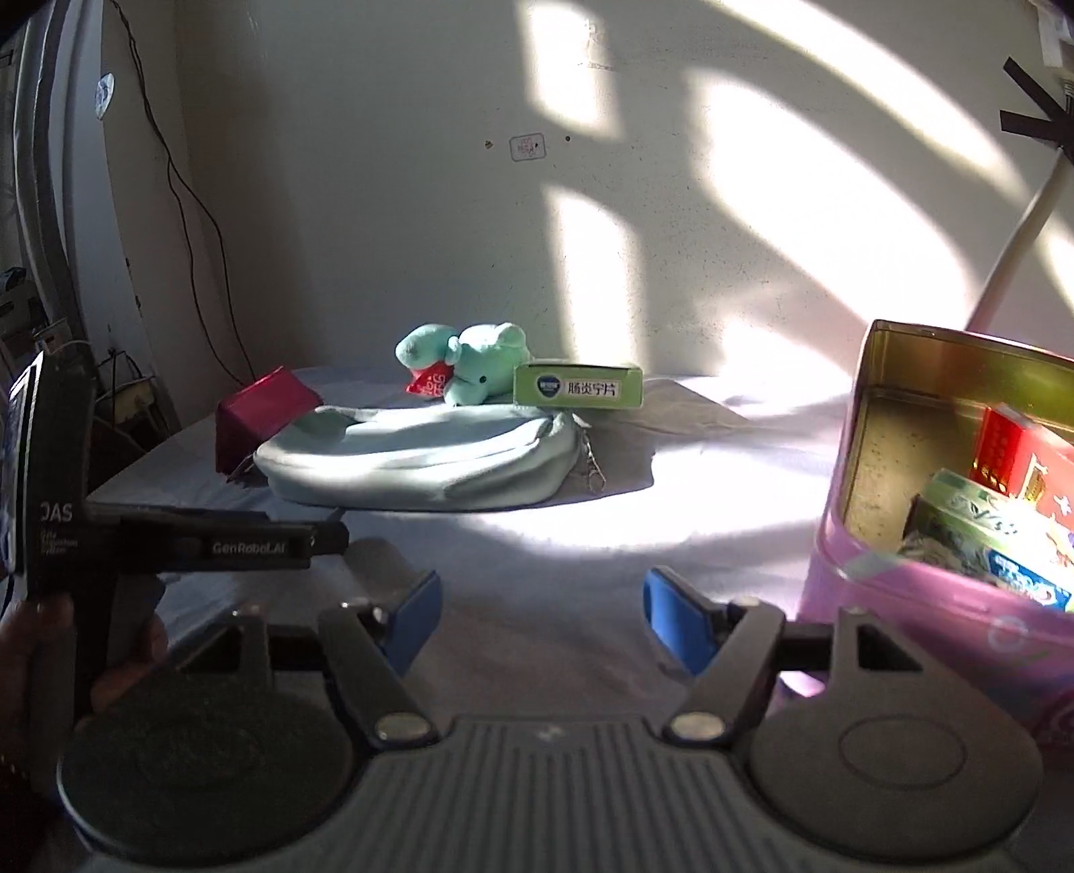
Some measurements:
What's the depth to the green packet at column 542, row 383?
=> 30.5 centimeters
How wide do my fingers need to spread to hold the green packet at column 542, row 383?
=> 2.6 centimeters
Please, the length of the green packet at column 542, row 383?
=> 7.9 centimeters
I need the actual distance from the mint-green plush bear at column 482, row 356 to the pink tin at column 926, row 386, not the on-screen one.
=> 36.5 centimeters
